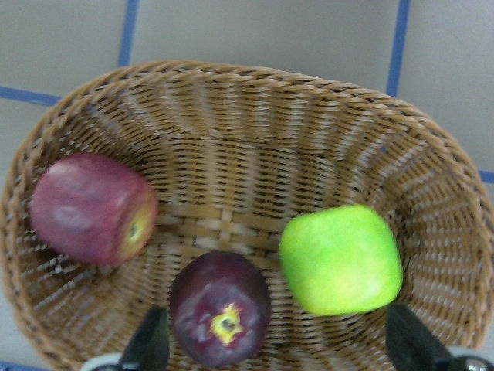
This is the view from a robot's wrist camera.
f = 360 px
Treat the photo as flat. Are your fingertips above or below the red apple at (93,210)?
below
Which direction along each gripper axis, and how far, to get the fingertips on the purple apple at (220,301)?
left: 0.030 metres / down: 0.025 metres / forward: 0.069 metres
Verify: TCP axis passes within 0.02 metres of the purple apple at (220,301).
no
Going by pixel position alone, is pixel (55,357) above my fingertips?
no
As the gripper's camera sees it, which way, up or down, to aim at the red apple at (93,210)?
up
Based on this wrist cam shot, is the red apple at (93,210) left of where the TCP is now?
yes
